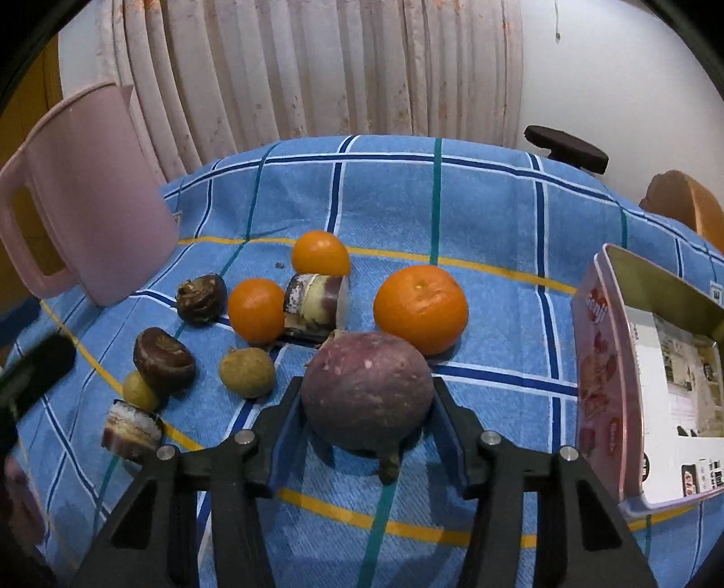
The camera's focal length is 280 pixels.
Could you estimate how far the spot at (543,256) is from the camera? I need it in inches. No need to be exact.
6 in
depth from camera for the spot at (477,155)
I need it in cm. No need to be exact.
17 cm
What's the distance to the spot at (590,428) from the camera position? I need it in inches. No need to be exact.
4 in
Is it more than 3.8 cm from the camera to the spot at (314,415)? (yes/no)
Yes
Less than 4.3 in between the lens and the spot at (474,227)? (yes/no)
No
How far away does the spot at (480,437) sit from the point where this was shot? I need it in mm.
72 mm
